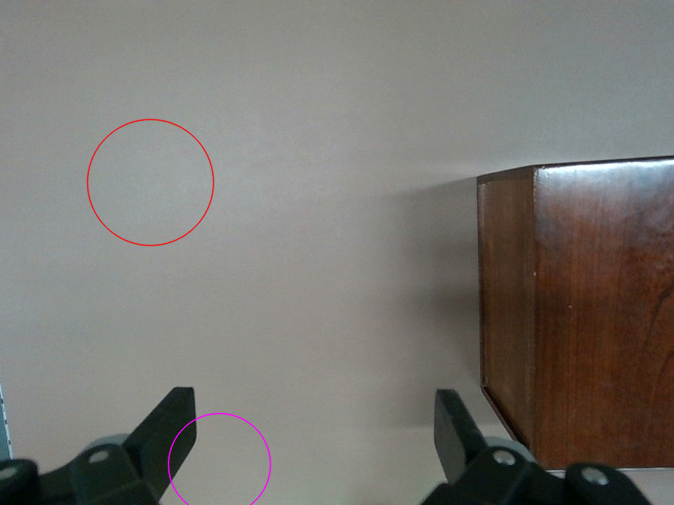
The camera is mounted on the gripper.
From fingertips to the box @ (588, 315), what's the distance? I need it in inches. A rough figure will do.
15
